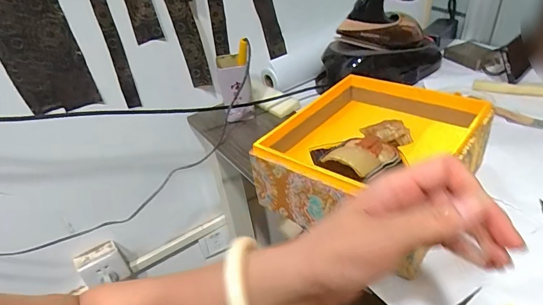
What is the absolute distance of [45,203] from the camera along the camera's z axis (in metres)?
0.682

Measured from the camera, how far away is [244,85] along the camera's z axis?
2.110 feet

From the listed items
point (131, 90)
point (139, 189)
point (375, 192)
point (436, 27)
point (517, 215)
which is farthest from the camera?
point (436, 27)

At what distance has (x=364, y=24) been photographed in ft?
2.322

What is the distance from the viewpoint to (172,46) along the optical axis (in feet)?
2.142

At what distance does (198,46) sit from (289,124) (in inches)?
10.03

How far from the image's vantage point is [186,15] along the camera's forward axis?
0.627m

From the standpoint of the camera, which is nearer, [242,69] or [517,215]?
[517,215]

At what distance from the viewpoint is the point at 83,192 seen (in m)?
0.709

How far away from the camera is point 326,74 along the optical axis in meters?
0.796

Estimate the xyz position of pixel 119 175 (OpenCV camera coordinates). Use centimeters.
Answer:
(-30.1, 4.6, 72.3)

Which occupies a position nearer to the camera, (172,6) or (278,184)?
(278,184)

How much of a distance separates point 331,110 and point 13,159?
53.3cm

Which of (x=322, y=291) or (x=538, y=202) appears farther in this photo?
(x=538, y=202)

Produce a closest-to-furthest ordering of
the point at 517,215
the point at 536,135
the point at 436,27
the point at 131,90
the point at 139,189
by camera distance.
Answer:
the point at 517,215, the point at 536,135, the point at 131,90, the point at 139,189, the point at 436,27

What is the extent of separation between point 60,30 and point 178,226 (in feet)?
1.602

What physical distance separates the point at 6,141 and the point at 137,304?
445 millimetres

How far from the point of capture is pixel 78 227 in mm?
743

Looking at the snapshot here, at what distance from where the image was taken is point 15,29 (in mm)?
525

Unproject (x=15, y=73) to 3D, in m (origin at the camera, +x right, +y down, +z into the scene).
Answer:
(-0.392, -0.121, 0.559)

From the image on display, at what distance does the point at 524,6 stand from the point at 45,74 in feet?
3.319

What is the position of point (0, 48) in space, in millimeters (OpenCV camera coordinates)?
(-395, -152, 534)
